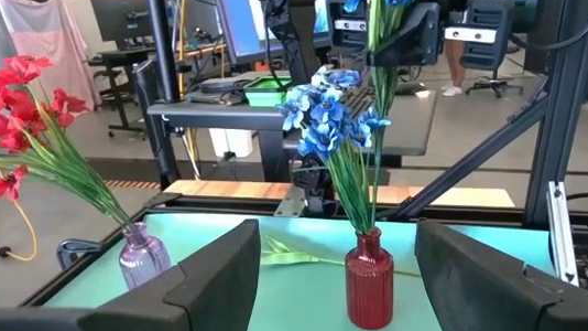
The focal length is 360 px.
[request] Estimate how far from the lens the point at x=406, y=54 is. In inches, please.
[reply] about 13.4in
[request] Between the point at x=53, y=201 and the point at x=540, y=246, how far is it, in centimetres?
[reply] about 325.2cm
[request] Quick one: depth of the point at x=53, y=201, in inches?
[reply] about 112.1in
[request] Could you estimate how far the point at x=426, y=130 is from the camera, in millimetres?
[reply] about 897mm
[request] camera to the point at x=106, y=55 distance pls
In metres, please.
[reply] about 3.694m
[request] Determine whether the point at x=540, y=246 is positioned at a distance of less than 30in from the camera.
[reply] yep
